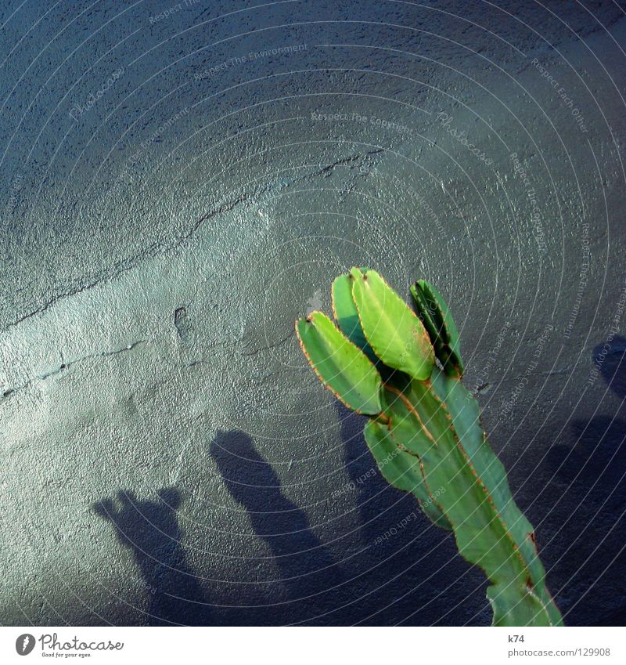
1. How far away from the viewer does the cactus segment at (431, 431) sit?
Around 114.1 centimetres.
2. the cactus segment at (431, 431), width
Around 12.5 centimetres.
